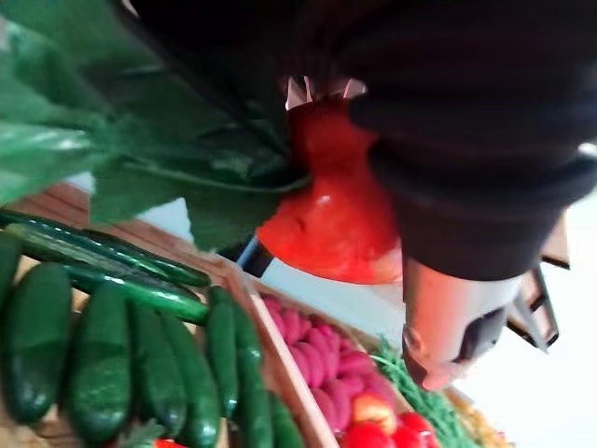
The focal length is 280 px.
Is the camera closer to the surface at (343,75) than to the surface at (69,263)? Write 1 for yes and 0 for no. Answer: 1
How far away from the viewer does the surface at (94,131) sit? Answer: 0.090 m
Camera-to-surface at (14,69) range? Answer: 0.098 m
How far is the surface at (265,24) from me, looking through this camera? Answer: 0.073 m
